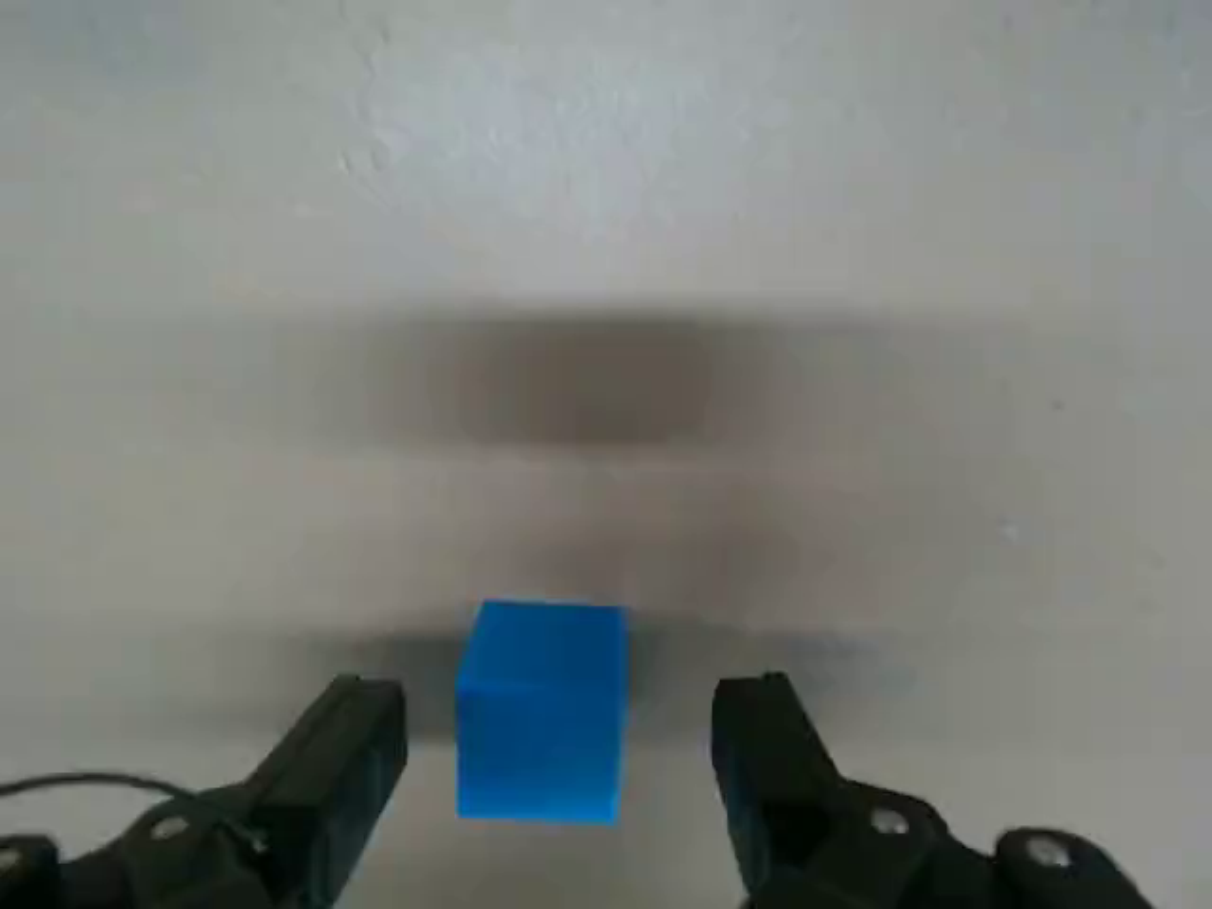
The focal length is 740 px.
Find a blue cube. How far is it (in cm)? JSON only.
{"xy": [544, 711], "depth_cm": 14.4}
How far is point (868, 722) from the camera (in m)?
0.188
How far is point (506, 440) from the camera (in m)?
0.167
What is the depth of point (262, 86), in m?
0.146
